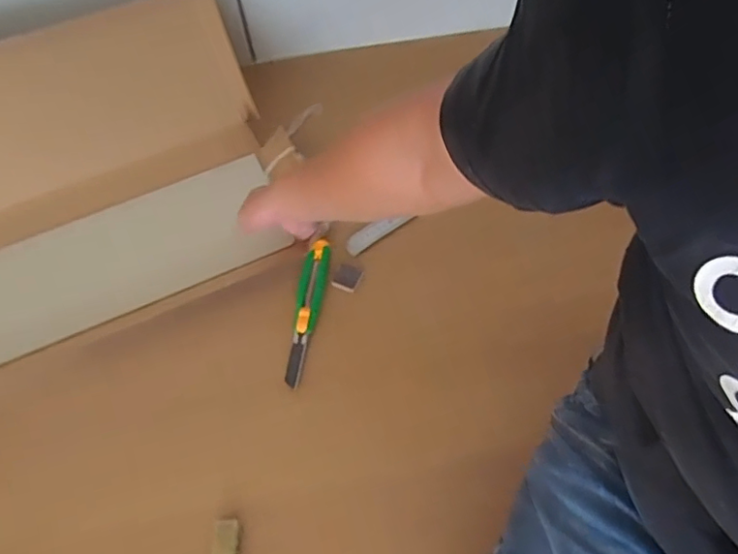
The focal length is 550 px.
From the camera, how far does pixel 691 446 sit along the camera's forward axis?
315 mm

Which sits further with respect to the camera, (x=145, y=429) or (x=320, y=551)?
(x=145, y=429)

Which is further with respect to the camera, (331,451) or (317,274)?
(317,274)

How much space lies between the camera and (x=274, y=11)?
2.803ft

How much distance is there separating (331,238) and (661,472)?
0.531 metres

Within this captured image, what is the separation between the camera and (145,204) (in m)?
0.822

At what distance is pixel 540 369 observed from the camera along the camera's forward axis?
68.5 cm

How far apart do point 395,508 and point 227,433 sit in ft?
0.716

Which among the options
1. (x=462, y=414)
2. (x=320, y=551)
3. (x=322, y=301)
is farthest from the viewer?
(x=322, y=301)

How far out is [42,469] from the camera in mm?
667

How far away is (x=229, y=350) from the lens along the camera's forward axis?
0.719m

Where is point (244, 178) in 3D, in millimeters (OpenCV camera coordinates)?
(-191, -151, 848)

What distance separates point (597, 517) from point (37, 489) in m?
0.620

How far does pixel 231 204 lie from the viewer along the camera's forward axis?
841 mm

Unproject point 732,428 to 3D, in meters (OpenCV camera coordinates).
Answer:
(0.179, 0.074, 0.272)

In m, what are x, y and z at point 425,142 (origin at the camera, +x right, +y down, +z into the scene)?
(0.046, -0.109, 0.448)

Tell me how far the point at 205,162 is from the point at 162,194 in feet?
0.339

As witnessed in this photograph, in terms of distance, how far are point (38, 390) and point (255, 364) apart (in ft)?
0.886

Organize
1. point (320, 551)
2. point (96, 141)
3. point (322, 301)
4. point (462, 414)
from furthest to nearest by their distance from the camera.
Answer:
1. point (96, 141)
2. point (322, 301)
3. point (462, 414)
4. point (320, 551)

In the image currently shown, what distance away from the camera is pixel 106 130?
83.6cm

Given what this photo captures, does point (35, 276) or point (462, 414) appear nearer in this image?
point (462, 414)

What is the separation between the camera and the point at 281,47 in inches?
37.42

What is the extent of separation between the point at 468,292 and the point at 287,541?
0.364m
